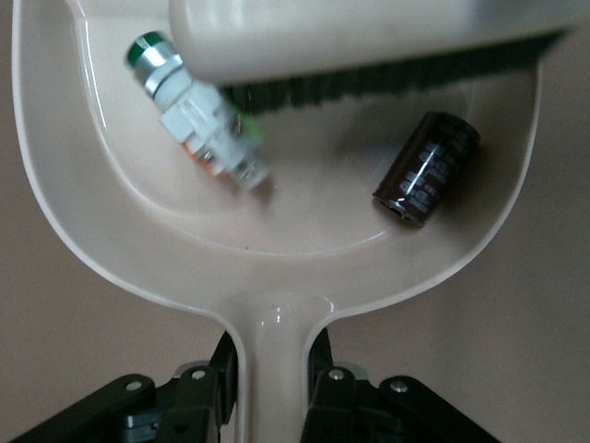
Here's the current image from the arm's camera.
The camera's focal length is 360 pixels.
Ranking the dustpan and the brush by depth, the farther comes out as the dustpan.
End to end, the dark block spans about 5.5 cm.
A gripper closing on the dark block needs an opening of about 3.0 cm.
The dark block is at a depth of 17.6 cm.
